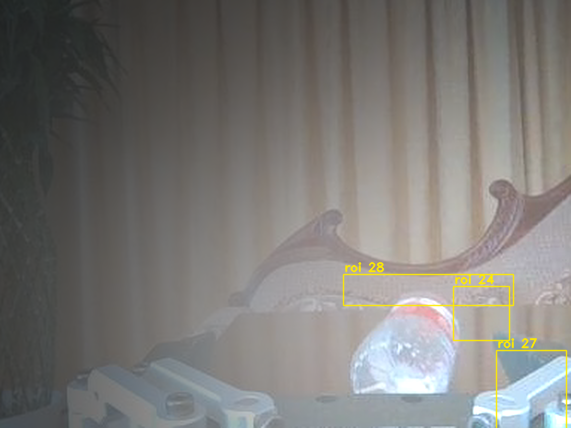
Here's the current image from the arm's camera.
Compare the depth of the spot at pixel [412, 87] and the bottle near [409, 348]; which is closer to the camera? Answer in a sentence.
The bottle near [409, 348] is the nearer one.
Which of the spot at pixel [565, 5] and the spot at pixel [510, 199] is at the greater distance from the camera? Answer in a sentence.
It would be the spot at pixel [565, 5].
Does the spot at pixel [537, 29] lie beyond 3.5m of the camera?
No.
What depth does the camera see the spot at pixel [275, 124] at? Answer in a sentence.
The camera is 2.45m from the spot at pixel [275, 124].
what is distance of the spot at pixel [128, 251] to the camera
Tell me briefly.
Roughly 2.50m from the viewpoint.
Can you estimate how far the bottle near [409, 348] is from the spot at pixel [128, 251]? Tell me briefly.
Estimated: 2.22m.
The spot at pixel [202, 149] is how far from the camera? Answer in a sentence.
Its depth is about 2.48m.
